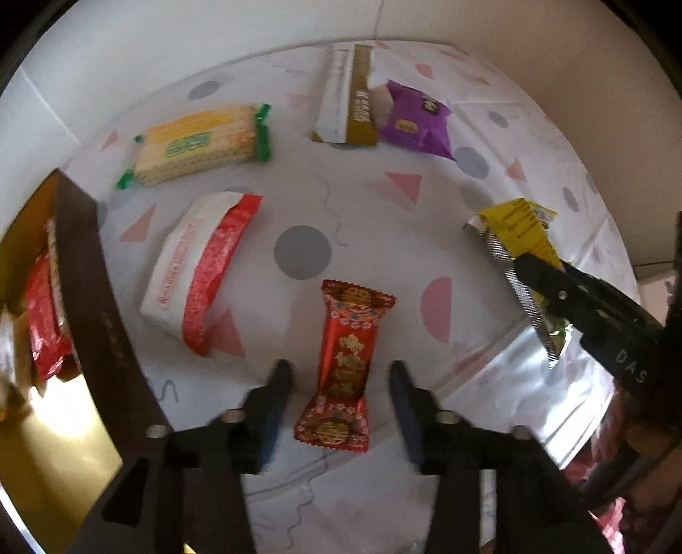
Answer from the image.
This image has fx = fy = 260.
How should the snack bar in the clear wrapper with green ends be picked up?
Gently, without crushing it
Judging by depth only, is the purple packet at pixel (416, 119) nearer to the viewer than the point at (498, 162)?
Yep.
I want to know how far the red candy packet at pixel (348, 362) is from the bag at pixel (518, 228).
Just about 4.9 inches.
What is the distance between the camera and the red candy packet at pixel (348, 362)?
I'd estimate 4.3 inches.
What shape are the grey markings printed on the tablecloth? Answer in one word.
Circles
Order the point at (470, 124) and the point at (313, 329) by distance to the camera: which is closest?
the point at (313, 329)
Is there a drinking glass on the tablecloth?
No, there is no drinking glass on the tablecloth.
